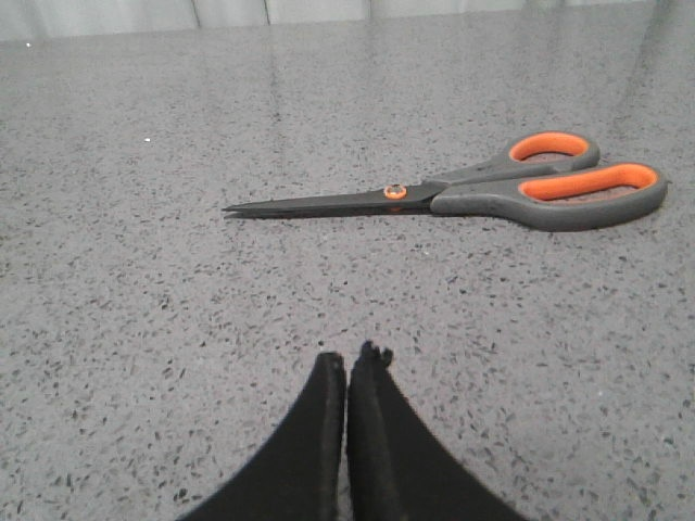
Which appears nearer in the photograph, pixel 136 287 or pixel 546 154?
pixel 136 287

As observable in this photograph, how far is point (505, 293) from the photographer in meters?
0.201

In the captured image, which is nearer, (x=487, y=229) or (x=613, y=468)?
(x=613, y=468)

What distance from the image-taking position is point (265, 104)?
14.72 inches

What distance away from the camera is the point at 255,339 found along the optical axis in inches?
7.41

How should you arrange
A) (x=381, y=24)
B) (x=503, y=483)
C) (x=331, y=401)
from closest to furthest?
(x=331, y=401)
(x=503, y=483)
(x=381, y=24)

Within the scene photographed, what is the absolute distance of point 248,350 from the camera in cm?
18.4

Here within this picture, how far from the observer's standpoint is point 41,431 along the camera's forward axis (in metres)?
0.162

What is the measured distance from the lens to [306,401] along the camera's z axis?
0.296 feet

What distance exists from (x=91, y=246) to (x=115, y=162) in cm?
8.7

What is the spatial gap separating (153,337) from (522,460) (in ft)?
0.419

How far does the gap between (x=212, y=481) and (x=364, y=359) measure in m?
0.068

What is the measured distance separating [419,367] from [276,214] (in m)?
0.111

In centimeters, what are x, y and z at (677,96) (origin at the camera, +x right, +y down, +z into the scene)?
(21.1, -9.2, 34.6)

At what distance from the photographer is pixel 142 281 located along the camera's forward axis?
0.218 meters

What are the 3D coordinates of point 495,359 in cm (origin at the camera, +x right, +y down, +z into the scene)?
(4.8, 3.9, 17.5)

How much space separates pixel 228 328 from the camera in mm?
193

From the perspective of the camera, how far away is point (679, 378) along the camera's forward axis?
16.6cm

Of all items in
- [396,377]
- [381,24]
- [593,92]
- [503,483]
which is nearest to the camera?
[503,483]

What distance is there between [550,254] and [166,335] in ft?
0.501

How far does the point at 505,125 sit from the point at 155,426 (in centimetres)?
25.7

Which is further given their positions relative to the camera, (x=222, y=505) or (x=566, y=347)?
(x=566, y=347)

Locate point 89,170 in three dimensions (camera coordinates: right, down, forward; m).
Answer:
(-0.145, -0.038, 0.302)
